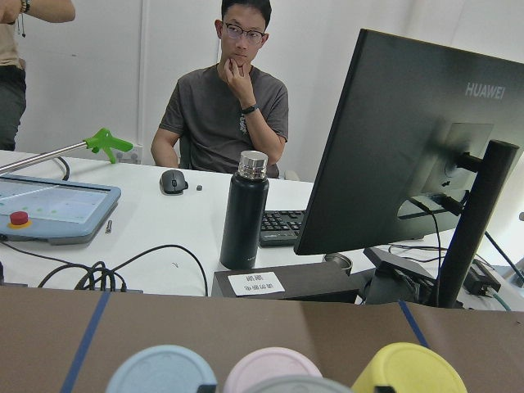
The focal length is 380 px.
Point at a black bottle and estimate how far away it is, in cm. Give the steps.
Position in the image: (250, 184)
Opposite edges: (226, 207), (262, 212)
Size in pixels = sqrt((262 - 226)**2 + (212 - 207)**2) = 36 px
True size ~ 6.6 cm
Depth = focal length * true size / size in pixels = 380 * 6.6 / 36 = 69.7 cm
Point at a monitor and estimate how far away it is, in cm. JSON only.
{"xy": [422, 108], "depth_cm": 51.6}
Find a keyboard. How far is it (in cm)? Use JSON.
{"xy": [281, 224], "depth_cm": 88.2}
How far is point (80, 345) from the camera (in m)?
0.39
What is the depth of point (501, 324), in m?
0.54
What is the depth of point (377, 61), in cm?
44.4
